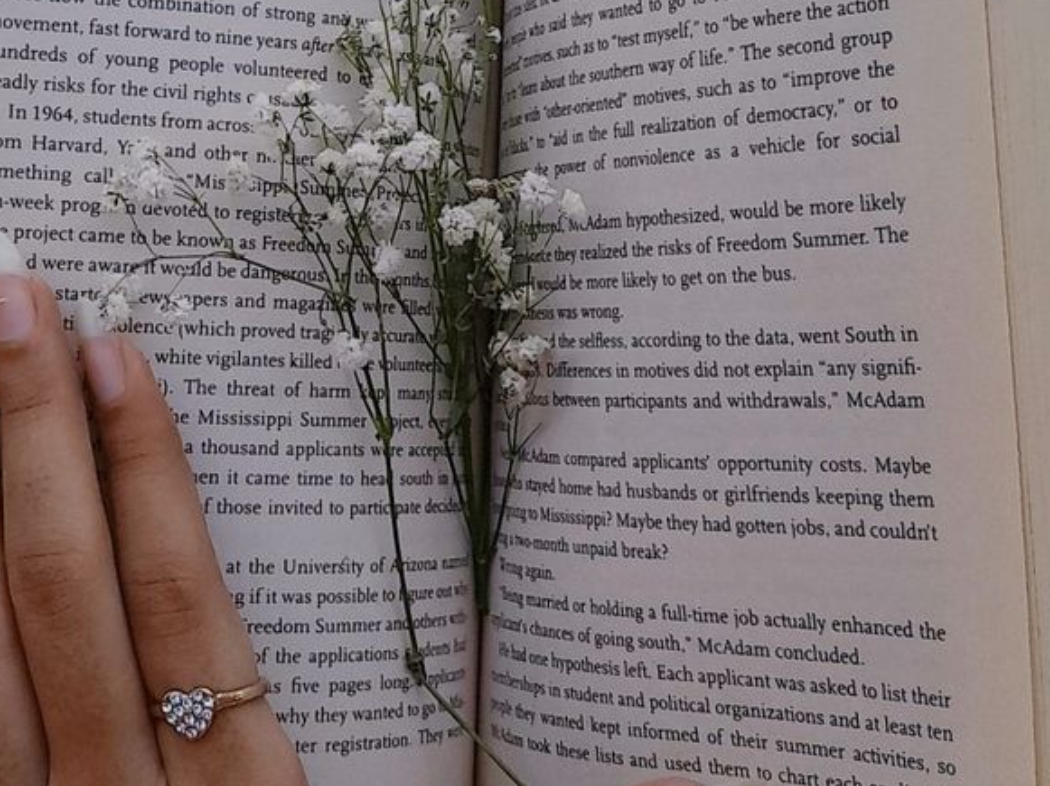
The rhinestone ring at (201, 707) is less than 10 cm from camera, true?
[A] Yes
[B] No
B

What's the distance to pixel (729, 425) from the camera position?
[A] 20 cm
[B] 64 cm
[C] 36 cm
C

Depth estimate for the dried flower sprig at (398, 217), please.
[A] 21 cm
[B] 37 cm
B

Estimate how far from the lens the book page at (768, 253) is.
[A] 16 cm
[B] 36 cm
B

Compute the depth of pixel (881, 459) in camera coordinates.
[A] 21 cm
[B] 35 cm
B

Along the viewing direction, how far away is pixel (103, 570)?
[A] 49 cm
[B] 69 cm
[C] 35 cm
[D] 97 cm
C

